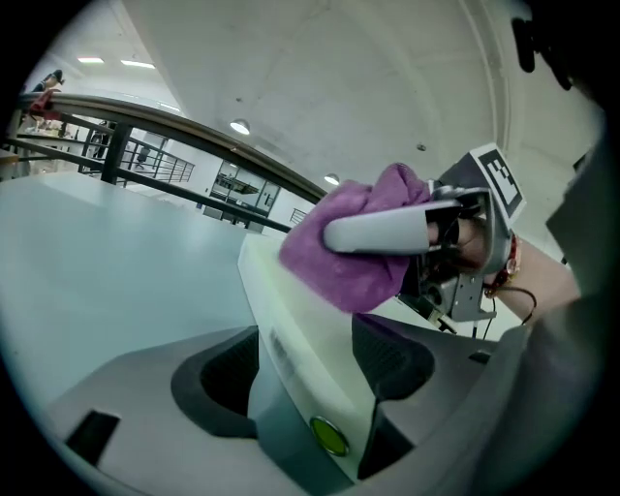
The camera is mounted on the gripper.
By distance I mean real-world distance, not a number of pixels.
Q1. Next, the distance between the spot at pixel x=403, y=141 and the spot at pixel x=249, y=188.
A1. roughly 6.21 m

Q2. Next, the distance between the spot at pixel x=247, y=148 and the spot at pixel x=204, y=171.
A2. roughly 6.59 m

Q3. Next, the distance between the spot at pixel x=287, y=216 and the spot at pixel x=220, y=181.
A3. roughly 3.45 m

